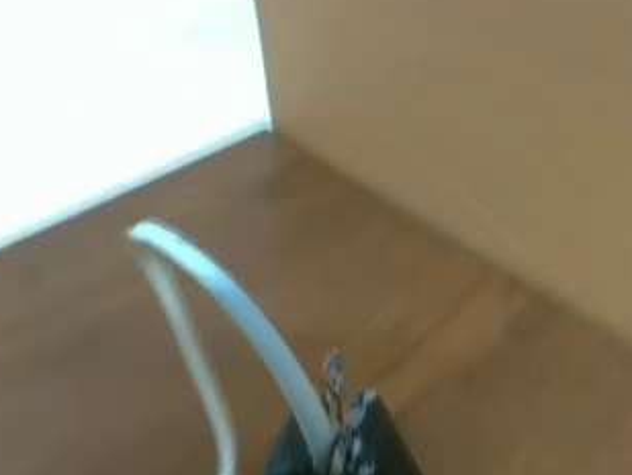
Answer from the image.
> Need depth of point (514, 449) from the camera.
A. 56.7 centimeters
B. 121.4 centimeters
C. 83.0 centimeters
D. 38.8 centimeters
D
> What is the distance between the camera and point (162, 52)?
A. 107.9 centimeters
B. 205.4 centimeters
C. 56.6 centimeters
C
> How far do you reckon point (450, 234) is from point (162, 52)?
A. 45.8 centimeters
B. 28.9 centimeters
B
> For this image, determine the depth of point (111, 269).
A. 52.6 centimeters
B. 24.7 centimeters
A
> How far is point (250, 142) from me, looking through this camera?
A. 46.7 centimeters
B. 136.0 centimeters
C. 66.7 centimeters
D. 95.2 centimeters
C
